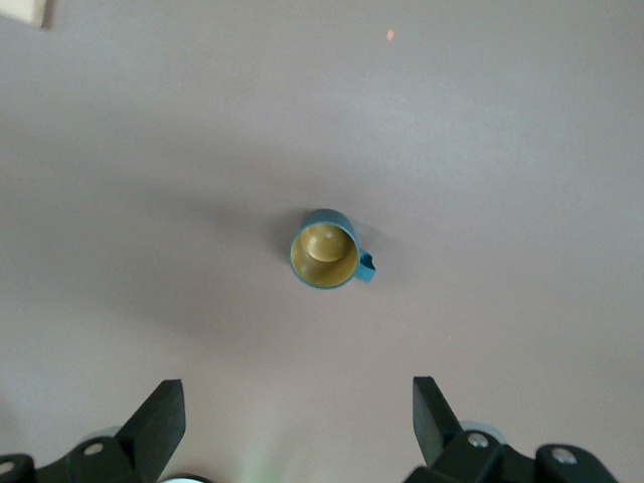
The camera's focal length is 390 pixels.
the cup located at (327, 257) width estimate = 9 centimeters.
